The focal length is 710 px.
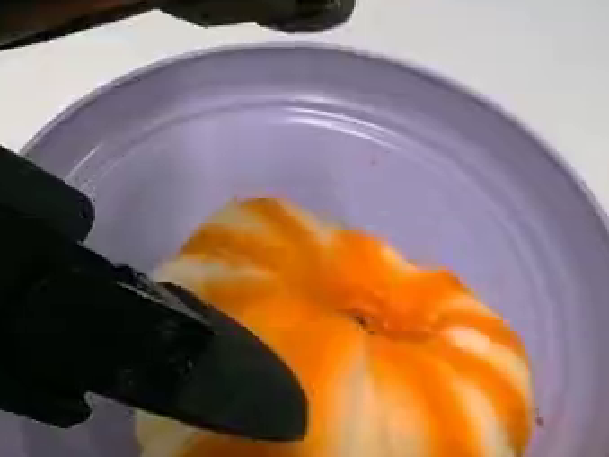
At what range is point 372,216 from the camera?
24.4 centimetres

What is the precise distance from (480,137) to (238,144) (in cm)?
8.4

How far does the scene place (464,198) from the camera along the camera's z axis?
0.247 m

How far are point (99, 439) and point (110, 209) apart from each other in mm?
79

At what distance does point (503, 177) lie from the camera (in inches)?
9.60

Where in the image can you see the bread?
(353, 418)

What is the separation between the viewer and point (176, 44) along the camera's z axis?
0.989ft

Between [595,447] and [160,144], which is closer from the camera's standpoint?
[595,447]

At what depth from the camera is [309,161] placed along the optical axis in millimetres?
256

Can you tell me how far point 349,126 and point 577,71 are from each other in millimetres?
104

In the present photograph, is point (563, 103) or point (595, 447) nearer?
point (595, 447)

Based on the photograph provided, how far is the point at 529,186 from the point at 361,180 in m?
0.054

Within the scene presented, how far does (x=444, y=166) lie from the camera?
253 millimetres

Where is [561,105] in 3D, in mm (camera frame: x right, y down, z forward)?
(99, -49, 285)

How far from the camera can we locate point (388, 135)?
0.261m

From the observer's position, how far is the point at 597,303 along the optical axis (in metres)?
0.215

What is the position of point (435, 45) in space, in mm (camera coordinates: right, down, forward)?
(55, -78, 304)
